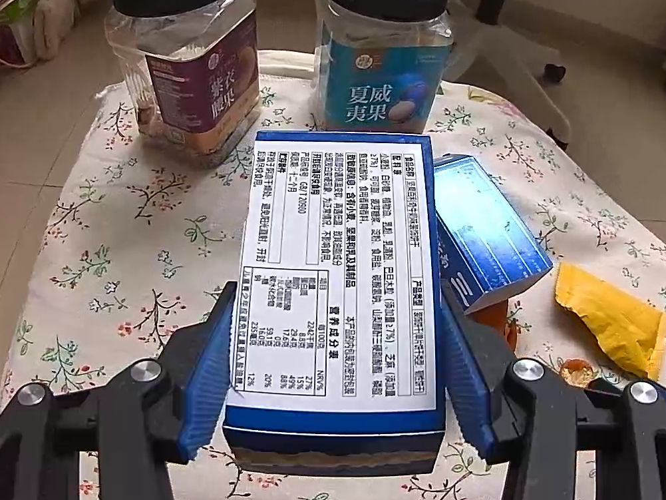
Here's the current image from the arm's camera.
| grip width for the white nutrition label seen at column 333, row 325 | 51 millimeters. |
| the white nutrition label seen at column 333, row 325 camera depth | 101 millimeters. |
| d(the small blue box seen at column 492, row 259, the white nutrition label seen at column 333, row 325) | 180 millimeters. |
